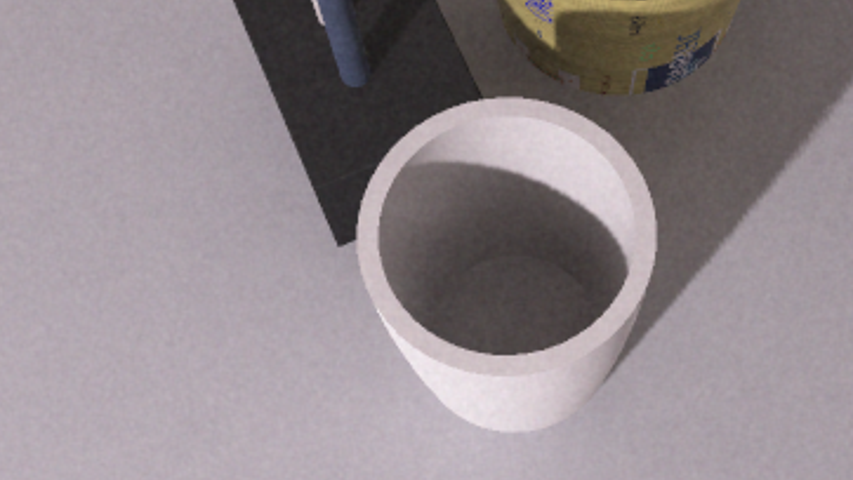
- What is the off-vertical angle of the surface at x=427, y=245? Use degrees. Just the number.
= 5
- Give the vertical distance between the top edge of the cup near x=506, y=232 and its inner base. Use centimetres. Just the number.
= 7.1
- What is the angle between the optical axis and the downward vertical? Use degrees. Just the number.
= 22
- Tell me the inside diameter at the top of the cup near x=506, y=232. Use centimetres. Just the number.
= 5.4
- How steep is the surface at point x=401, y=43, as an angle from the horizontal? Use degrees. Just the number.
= 0
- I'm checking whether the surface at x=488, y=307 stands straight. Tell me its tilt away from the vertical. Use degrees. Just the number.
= 90
